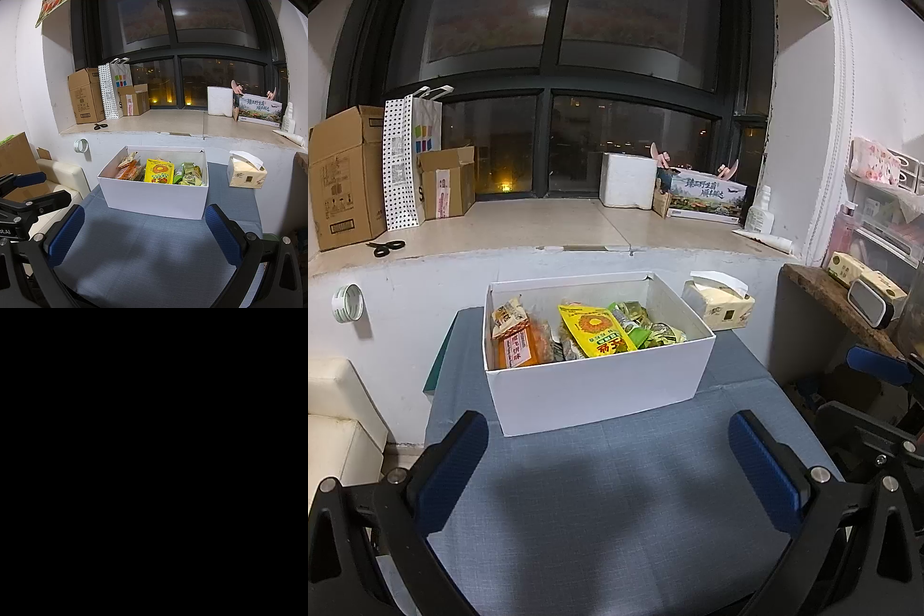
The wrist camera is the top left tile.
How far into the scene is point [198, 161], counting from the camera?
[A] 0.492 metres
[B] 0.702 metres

A

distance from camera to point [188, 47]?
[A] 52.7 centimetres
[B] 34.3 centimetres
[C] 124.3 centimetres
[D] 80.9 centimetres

D

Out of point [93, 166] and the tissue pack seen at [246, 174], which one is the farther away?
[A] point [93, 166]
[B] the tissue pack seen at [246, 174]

A

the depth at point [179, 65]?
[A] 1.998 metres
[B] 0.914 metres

B

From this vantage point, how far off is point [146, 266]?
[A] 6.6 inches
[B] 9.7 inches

B

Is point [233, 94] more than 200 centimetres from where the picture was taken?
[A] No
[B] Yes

A

